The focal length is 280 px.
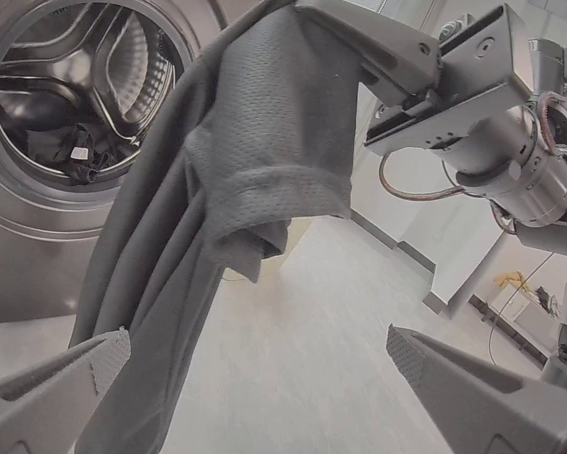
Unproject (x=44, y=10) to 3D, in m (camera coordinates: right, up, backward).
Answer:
(-0.262, 0.236, -0.176)

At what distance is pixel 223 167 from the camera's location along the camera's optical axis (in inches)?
3.61

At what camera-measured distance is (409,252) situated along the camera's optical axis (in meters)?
2.626

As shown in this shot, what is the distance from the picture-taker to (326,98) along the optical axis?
0.340 ft

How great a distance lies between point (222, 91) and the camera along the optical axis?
0.100 meters

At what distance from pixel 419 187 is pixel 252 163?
2627mm

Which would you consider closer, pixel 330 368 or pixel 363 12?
pixel 363 12

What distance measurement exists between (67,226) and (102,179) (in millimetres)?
104

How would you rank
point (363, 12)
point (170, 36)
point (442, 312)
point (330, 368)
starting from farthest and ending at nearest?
1. point (442, 312)
2. point (330, 368)
3. point (170, 36)
4. point (363, 12)

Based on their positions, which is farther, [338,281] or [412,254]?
[412,254]

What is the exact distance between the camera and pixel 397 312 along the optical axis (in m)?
1.401

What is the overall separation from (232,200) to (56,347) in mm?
599

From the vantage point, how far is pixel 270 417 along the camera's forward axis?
574mm

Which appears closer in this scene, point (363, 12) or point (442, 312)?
point (363, 12)

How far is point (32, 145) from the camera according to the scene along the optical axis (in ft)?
1.164

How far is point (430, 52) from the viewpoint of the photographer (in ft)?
0.343

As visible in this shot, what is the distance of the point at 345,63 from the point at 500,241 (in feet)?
6.365

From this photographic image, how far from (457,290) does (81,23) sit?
2.162m

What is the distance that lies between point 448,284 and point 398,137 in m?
1.947

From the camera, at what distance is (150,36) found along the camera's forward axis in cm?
51.4

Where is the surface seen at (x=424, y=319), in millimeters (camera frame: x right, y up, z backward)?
(826, -551, -1505)

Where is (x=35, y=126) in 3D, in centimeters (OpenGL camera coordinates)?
(-56.1, 21.6, -44.3)

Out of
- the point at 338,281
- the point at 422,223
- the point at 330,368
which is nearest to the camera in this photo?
the point at 330,368
